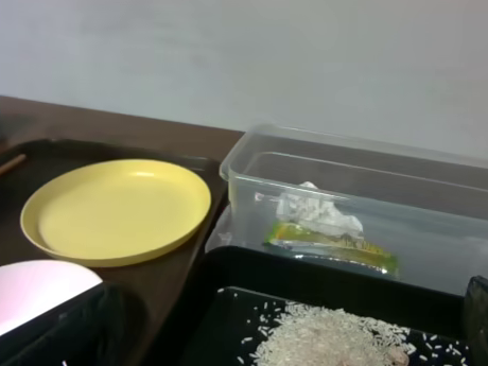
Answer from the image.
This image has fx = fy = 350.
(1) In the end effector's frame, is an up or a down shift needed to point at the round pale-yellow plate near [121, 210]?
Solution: down
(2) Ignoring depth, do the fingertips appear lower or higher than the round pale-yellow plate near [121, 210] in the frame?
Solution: lower
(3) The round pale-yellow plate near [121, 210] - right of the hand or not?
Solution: no
